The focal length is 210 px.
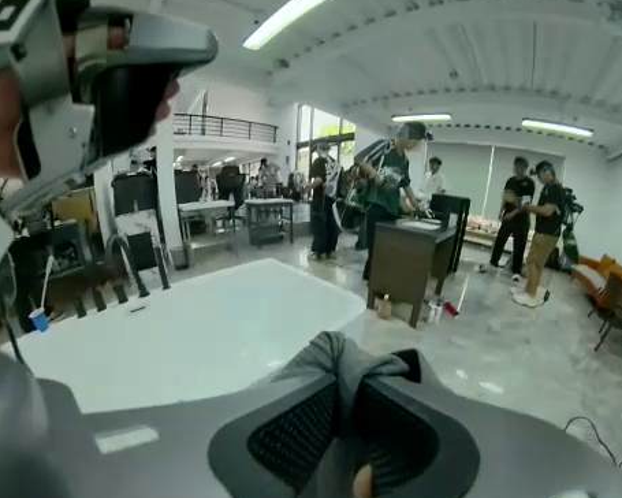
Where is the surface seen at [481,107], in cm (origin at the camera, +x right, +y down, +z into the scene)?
(282.1, -262.0, 249.9)

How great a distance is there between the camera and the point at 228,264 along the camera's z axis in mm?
2748

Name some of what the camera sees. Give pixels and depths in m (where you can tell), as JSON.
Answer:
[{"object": "cloth", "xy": [327, 487]}, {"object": "dark cabinet", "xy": [409, 268], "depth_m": 1.340}]

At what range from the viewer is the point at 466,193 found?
411.8cm

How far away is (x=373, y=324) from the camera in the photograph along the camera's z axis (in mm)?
1468

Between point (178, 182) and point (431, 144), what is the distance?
5.480 meters

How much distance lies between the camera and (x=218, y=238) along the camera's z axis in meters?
3.132

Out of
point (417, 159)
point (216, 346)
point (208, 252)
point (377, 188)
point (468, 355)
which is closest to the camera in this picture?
point (216, 346)

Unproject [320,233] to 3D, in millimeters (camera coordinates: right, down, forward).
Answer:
(132, -225, 2923)

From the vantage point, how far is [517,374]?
2.568 ft

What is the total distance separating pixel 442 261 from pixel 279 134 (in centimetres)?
609.1

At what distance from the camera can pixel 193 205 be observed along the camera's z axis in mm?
2686

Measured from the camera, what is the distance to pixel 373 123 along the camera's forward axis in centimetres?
450.3

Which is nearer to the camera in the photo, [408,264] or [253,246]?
[408,264]

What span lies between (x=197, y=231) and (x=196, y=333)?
2917mm

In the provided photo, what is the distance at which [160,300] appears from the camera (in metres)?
0.804

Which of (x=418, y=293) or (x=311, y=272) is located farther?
(x=311, y=272)

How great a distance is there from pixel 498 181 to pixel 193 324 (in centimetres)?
577.7
